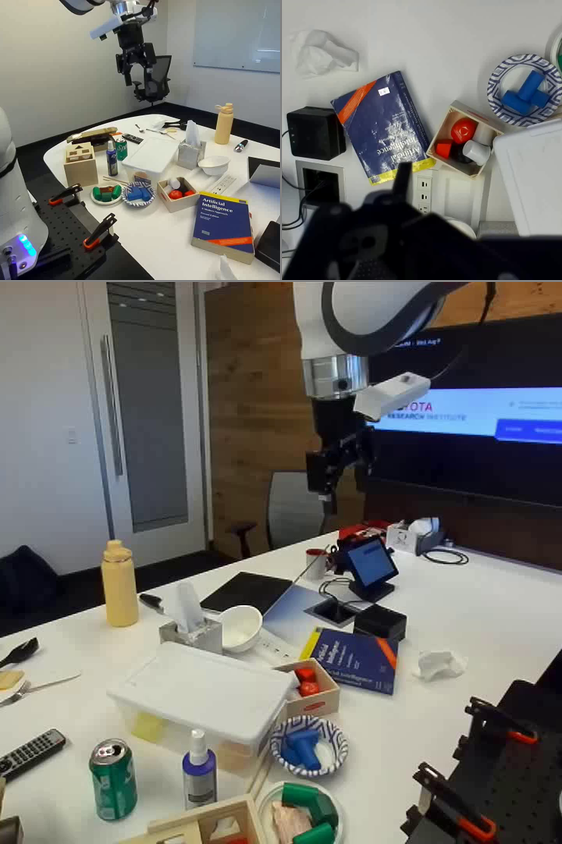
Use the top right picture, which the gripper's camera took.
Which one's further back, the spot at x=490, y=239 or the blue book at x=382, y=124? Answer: blue book at x=382, y=124
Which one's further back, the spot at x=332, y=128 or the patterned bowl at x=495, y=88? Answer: spot at x=332, y=128
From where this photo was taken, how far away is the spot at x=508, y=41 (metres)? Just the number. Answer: 0.59
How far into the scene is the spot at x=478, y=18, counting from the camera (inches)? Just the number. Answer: 23
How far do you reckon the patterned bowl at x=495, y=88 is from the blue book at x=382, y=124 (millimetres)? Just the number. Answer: 271
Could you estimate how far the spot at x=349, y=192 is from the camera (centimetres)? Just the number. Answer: 82
